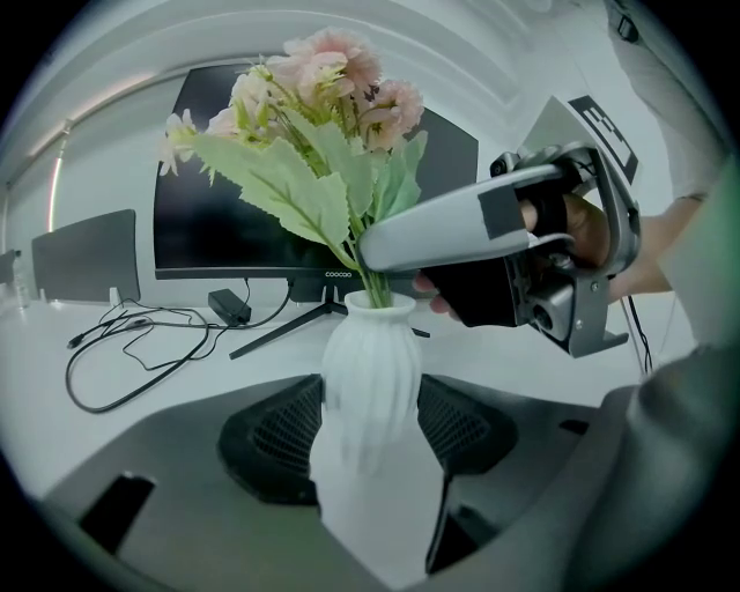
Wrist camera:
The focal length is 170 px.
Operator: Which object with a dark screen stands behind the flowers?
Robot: A black monitor stands behind the flowers.
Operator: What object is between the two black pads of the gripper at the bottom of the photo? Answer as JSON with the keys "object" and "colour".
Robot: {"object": "vase", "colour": "white"}
Operator: Taking 20 cm as the threshold, is point (250, 290) beyond it from the camera?
Robot: Yes.
Operator: Find the distance between the ribbed vase seen at (370, 365) and the flower stems seen at (370, 278). Answer in a sentence.
Robot: It comes to 4.4 cm.
Operator: What's the camera's distance to the ribbed vase seen at (370, 365)? Tell me briefly.
Robot: 8.0 cm from the camera.
Operator: Give me the range from the camera to the flower stems seen at (370, 278). Tell me briefly.
Robot: About 9.1 cm from the camera.
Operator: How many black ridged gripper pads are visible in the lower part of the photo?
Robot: Two pads
